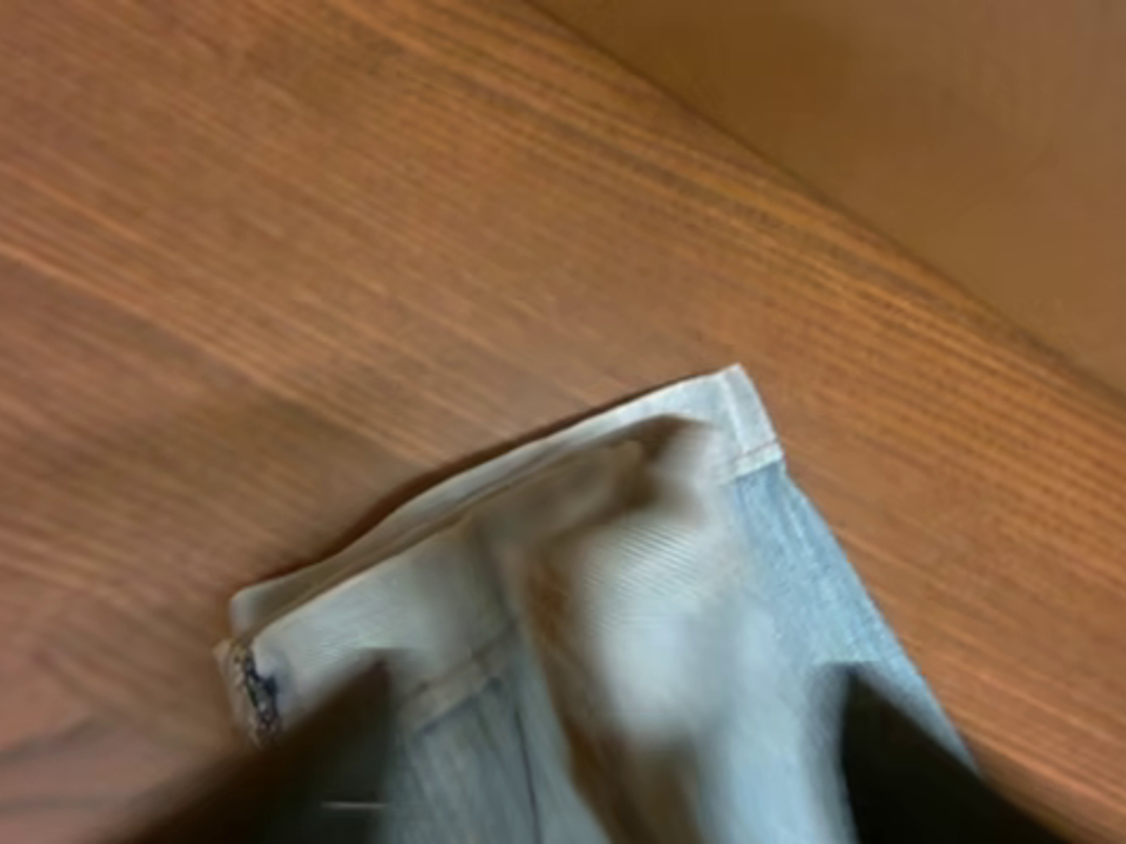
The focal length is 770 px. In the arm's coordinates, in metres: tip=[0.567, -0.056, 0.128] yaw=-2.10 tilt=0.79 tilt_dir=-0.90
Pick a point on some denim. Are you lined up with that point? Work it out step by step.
Denim: at (404, 599)
Spot straight below the gripper: (462, 660)
Gap right in the image ≈ -0.016 m
Gap up in the image ≈ 0.016 m
Image right, in the arm's axes = (cos(yaw), sin(yaw)) = (cos(-2.10), sin(-2.10)) = (-0.505, -0.863)
Image up, in the arm's axes = (-sin(yaw), cos(yaw)) = (0.863, -0.505)
Move = gap right × image right + gap up × image up = -0.016 × (-0.505, -0.863) + 0.016 × (0.863, -0.505) = (0.022, 0.006) m
Goal = tip + move = (0.567, -0.056) + (0.022, 0.006) = (0.589, -0.050) m
Length of the move = √(0.022² + 0.006²) = 0.023 m
Lined up (within 0.02 m)? 0.023 ≥ 0.02, so no
